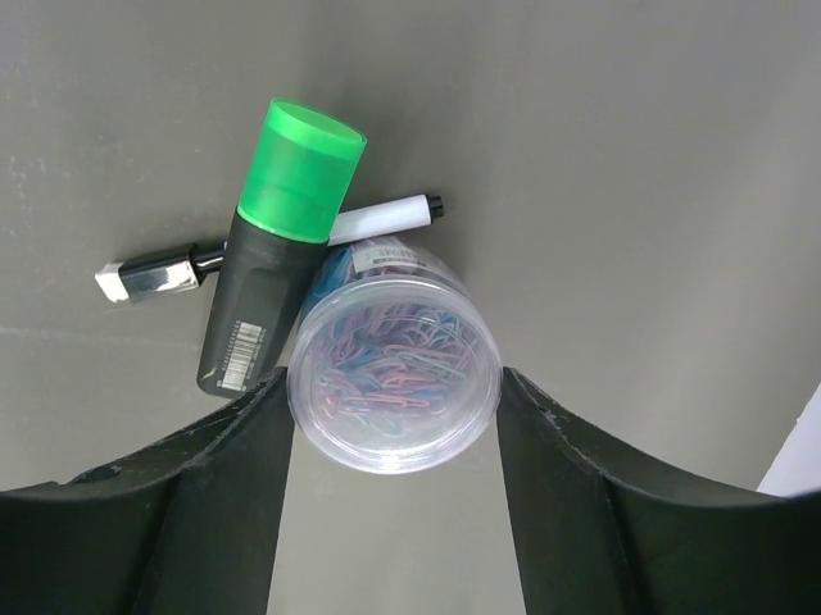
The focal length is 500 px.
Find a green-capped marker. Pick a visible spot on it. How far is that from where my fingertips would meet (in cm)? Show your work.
Where the fingertips would meet: pixel (397, 380), depth ≈ 14.9 cm
Green-capped marker: pixel (309, 153), depth ≈ 12.8 cm
Ahead = object depth − fingertip depth = 12.8 − 14.9 = -2.1 cm
Right of the fingertips ≈ -2.2 cm
Down from the fingertips ≈ -6.1 cm
Total distance = √(ahead² + right² + down²) = √((-2.1)² + (-2.2)² + (-6.1)²) = 6.8 cm
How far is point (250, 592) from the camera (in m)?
0.103
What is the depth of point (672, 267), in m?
0.192
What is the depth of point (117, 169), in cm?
15.4
